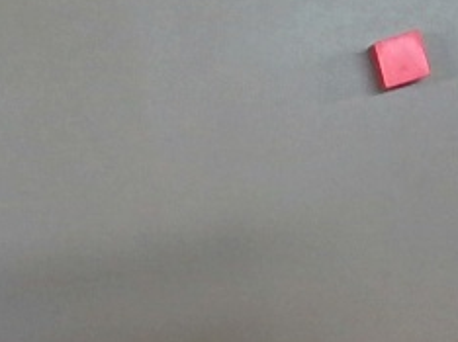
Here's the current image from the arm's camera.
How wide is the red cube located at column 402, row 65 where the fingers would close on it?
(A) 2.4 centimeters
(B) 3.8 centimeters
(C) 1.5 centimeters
(B)
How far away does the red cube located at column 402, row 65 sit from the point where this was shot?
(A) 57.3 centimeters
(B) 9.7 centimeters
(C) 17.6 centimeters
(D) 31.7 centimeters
(A)
